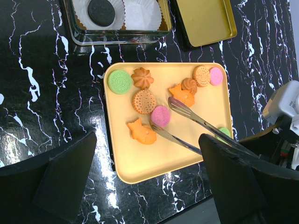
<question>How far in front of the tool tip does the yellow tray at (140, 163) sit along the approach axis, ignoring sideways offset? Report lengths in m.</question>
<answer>I'd say 0.071 m.</answer>
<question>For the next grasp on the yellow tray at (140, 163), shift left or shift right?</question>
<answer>Left!</answer>
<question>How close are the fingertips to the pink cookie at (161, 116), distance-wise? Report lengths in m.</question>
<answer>Estimated at 0.218 m.</answer>
